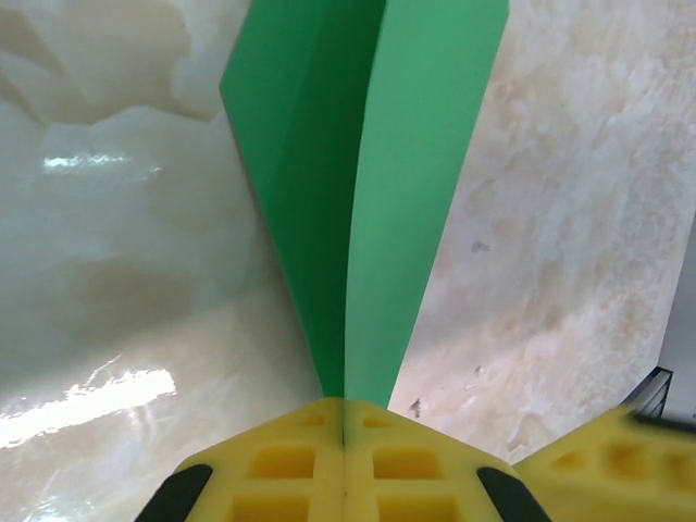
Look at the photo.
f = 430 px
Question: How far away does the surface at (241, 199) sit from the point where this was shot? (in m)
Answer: ~0.116m

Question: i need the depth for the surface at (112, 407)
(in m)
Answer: ~0.107m

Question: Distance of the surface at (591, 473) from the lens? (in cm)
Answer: ~10.3cm

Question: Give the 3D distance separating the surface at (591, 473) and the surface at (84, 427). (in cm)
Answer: ~12.4cm

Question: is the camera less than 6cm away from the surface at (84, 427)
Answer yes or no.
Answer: No

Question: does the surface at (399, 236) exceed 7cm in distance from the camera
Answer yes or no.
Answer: Yes

